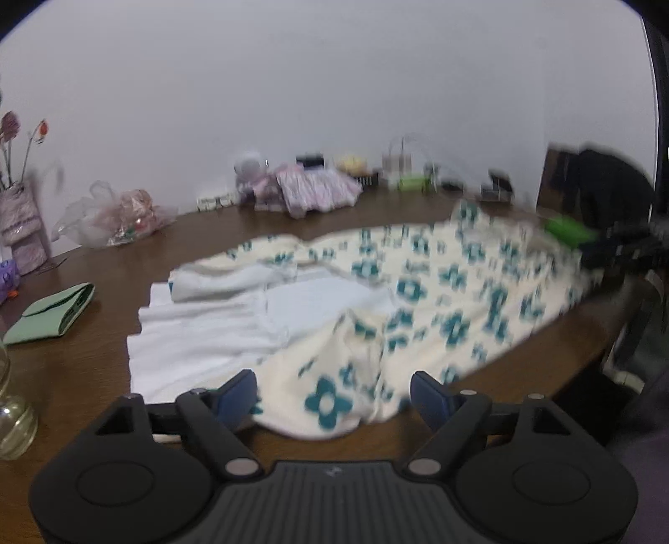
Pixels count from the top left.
The distance from the camera to the brown table at [104, 268] minus the distance to the white garment at [196, 339] comes out to 0.198 m.
Depth comparison of point [82, 314] and point [468, 309]: the farther is point [82, 314].
Along the camera's viewing axis, point [387, 239] is 0.382 m out.
